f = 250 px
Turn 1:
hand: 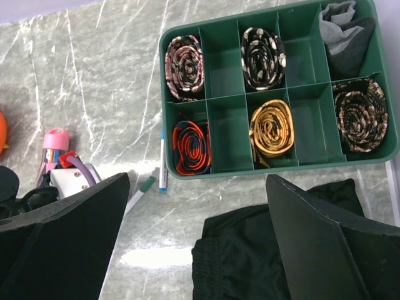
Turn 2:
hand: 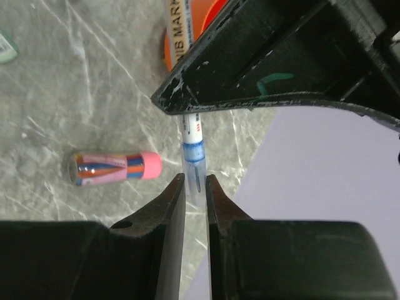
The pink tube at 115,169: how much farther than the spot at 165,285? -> 10.2 in, approximately.
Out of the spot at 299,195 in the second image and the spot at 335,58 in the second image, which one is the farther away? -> I'd go with the spot at 299,195 in the second image.
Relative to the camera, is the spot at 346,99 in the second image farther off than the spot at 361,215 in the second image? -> No.
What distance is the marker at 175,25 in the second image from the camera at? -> Maybe 4.3 in.
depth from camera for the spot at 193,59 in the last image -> I'd estimate 4.3 in.
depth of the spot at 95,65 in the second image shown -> It's roughly 12.5 in from the lens.
